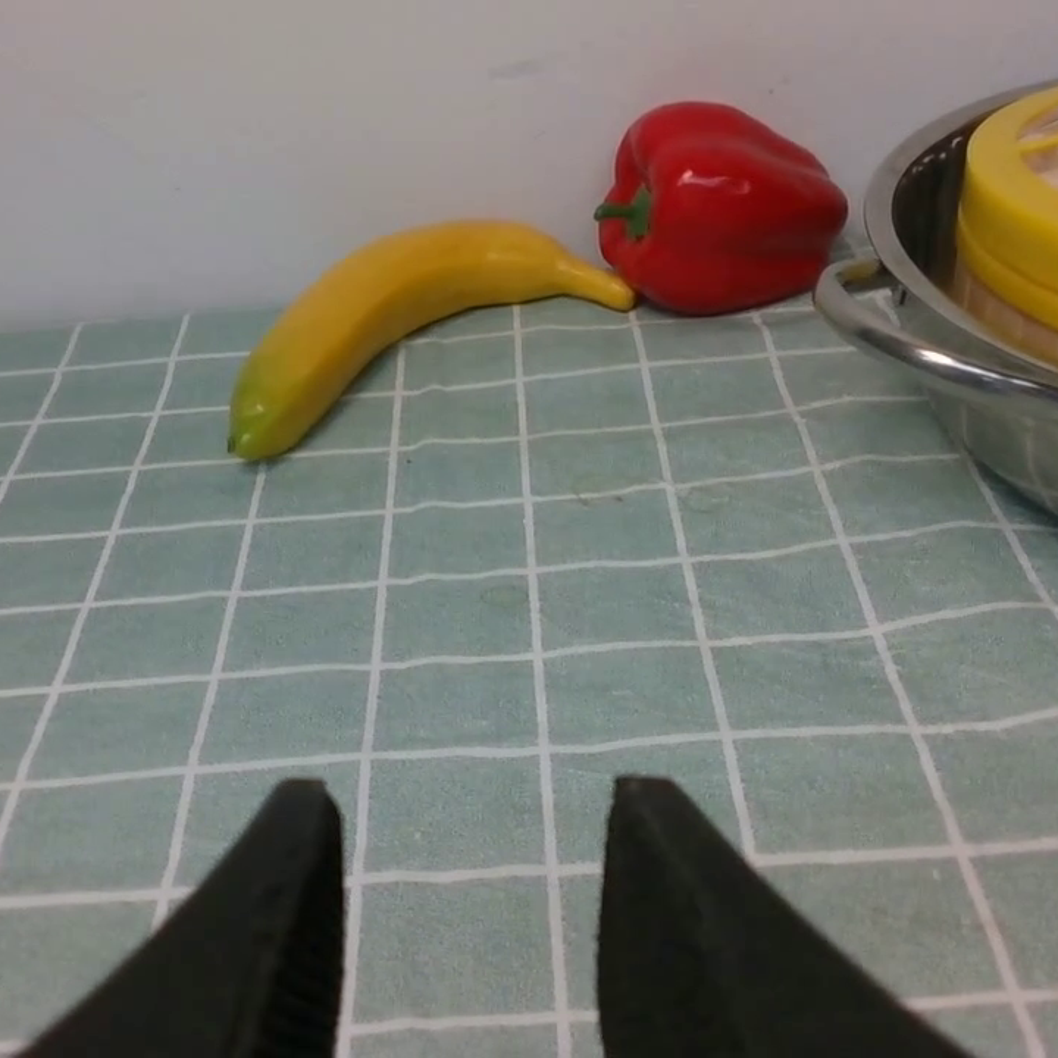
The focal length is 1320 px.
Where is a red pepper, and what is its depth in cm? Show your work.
Location: (723, 210)
Edges: (670, 310), (763, 123)
Size in the image = √((763 − 670)² + (310 − 123)²) = 209 px
Actual size ≈ 8.2 cm
Depth = focal length × actual size ÷ size in the image = 1320 × 8.2 ÷ 209 = 51.8 cm
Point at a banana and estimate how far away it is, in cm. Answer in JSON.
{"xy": [456, 266], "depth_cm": 56.4}
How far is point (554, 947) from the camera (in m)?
0.30
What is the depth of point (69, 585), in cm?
43.8
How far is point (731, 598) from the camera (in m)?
0.39
